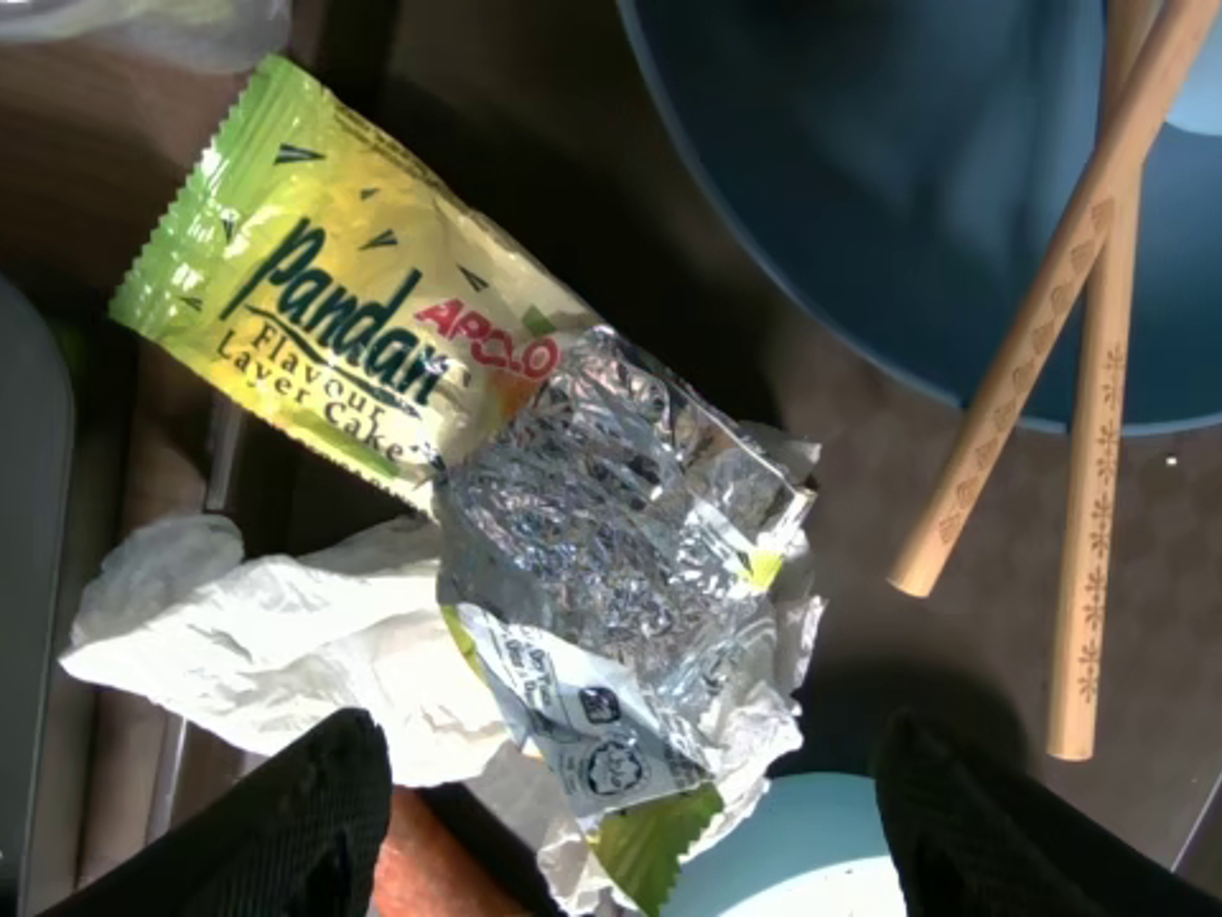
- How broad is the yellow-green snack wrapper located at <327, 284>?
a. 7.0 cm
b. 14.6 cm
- a. 7.0 cm
